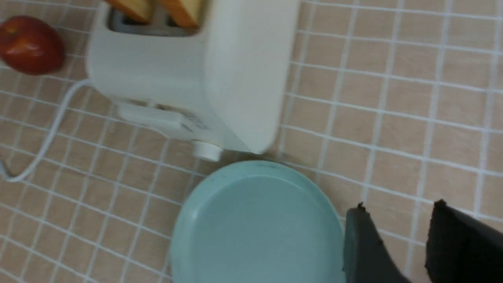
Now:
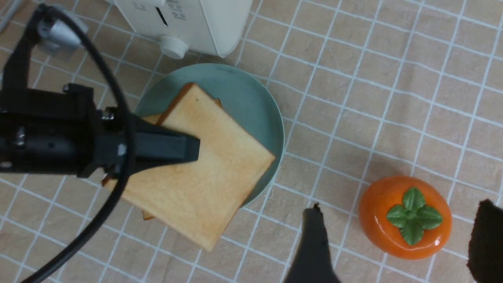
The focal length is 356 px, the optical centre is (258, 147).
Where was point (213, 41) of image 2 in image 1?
[243, 142]
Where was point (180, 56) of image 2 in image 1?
[214, 159]
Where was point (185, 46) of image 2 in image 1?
[218, 149]
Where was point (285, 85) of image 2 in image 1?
[338, 176]
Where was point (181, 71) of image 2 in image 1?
[219, 172]
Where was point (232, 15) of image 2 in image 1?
[263, 113]
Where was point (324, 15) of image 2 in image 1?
[373, 84]
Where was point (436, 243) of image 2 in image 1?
out of view
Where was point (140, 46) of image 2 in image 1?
[176, 147]
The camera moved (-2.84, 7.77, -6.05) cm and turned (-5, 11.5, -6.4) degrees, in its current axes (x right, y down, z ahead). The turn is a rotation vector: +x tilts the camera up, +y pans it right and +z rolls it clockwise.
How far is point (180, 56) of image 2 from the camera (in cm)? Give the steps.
In image 1: (214, 159)
Lens distortion: small
Without the rotation = (214, 159) rotated by (5, -11.5, 6.4) degrees = (139, 118)
Disparity in y = 118 - 56 = 62 px
Pixels from centre = 118 - 147 = -29 px
Depth = (focal length × move down - pixels from centre × move ahead) / disparity = (356 × 7.77 - (-29) × (-6.05)) / 62 = (2766.12 - 175.45) / 62 = 2590.67 / 62 = 41.8 cm
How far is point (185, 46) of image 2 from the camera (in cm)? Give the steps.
In image 1: (218, 149)
Lens distortion: small
Without the rotation = (218, 149) rotated by (5, -11.5, 6.4) degrees = (145, 108)
Disparity in y = 108 - 46 = 62 px
Pixels from centre = 108 - 147 = -39 px
Depth = (focal length × move down - pixels from centre × move ahead) / disparity = (356 × 7.77 - (-39) × (-6.05)) / 62 = (2766.12 - 235.95) / 62 = 2530.17 / 62 = 40.8 cm
